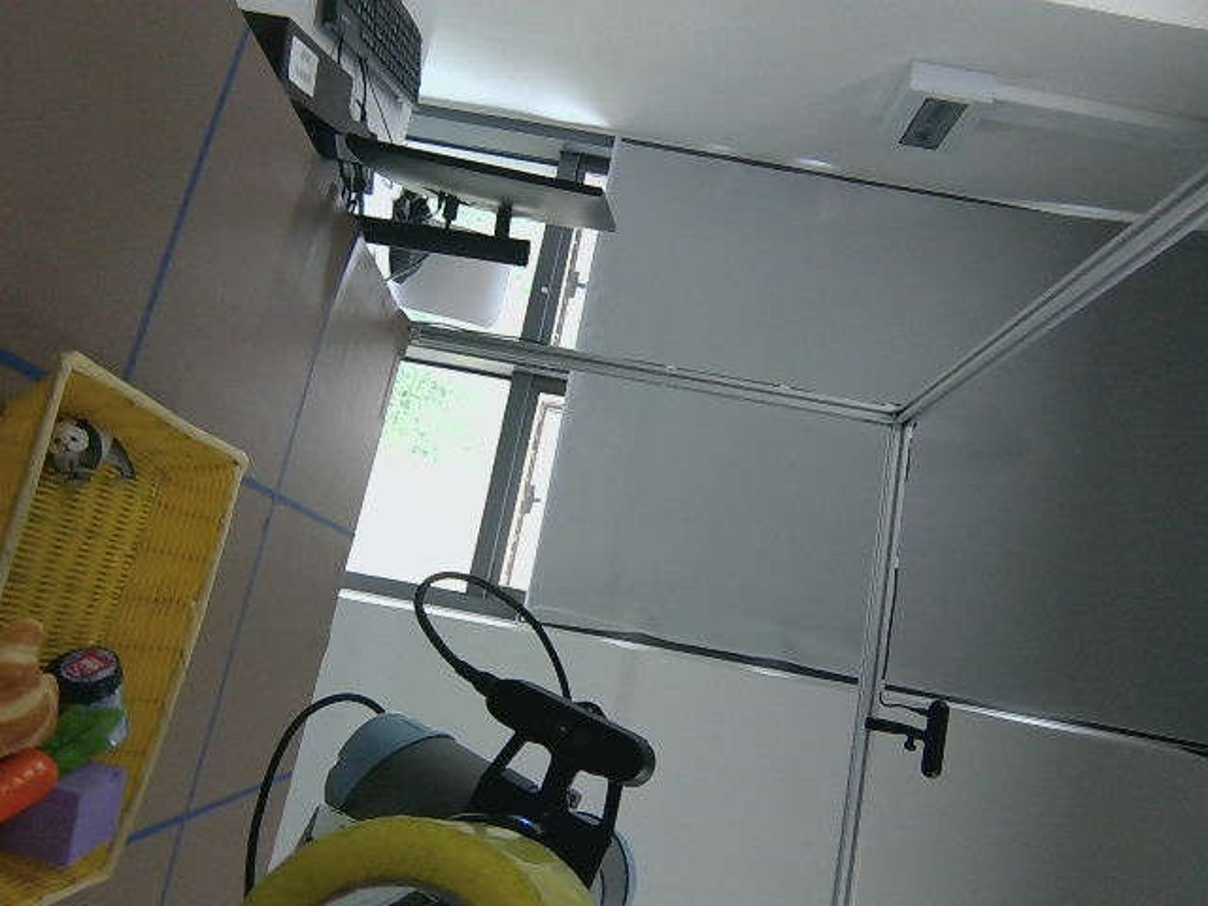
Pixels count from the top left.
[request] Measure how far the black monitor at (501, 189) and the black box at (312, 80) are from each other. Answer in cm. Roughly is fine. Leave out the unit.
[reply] 26
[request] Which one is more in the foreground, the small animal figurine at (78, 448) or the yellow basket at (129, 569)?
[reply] small animal figurine
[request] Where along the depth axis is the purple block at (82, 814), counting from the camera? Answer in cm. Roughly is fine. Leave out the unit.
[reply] 68
